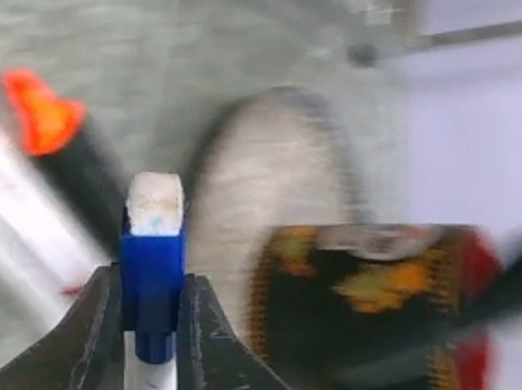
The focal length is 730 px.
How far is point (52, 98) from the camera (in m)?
0.262
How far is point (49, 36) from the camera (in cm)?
27.8
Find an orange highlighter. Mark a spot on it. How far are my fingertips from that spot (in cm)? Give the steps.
Where the fingertips would meet: pixel (159, 288), depth ≈ 14.9 cm
Orange highlighter: pixel (62, 141), depth ≈ 26.2 cm
Forward = object depth - fingertip depth = 26.2 - 14.9 = 11.3 cm
Right of the fingertips ≈ -4.0 cm
Down from the fingertips ≈ -4.0 cm
Distance = √(forward² + right² + down²) = √(11.3² + (-4.0)² + (-4.0)²) = 12.6 cm
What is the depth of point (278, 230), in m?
0.421
